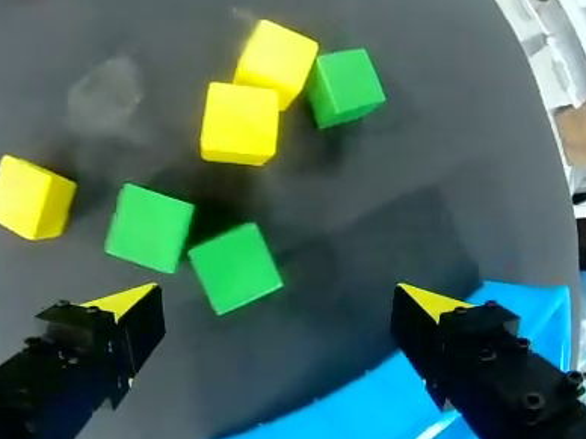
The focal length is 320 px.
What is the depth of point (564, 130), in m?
1.019
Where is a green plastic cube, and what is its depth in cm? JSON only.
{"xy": [234, 266], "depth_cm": 11.9}
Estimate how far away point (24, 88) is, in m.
0.130
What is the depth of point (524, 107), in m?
0.207
